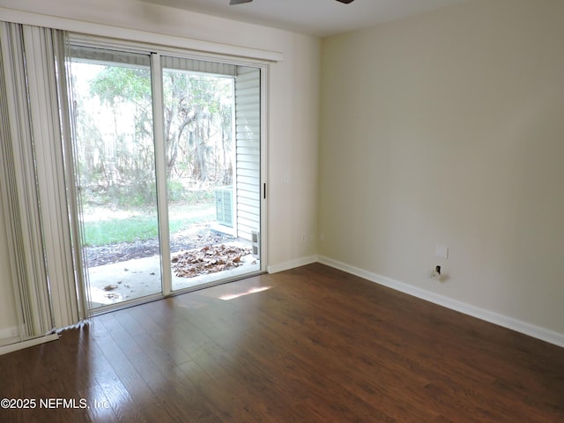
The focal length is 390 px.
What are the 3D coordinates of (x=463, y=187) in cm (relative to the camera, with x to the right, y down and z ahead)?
(159, -21, 342)

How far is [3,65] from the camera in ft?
8.74

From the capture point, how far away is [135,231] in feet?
11.8

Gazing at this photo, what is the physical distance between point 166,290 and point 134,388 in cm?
143

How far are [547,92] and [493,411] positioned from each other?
224 centimetres

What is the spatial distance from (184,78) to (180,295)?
2.12m

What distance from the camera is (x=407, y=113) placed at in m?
3.78

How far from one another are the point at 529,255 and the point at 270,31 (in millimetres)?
3179

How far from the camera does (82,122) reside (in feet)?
10.4

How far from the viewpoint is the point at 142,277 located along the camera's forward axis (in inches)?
148

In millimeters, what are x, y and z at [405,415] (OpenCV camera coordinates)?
(702, 1157, 2213)

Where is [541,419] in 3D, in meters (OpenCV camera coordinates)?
(1.46, 1.17, 2.19)

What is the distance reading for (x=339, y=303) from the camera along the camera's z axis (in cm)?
371

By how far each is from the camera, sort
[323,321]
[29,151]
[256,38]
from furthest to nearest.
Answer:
[256,38], [323,321], [29,151]

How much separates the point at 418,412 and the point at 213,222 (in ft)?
9.27

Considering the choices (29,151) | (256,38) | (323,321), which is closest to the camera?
(29,151)

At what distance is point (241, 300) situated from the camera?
12.3 feet

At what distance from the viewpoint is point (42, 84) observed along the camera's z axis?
282 centimetres

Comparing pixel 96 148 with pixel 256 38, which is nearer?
pixel 96 148

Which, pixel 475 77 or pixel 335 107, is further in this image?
pixel 335 107

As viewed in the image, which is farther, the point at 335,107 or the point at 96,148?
the point at 335,107

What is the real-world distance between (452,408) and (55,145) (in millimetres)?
3213

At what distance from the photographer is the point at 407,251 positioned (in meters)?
3.94
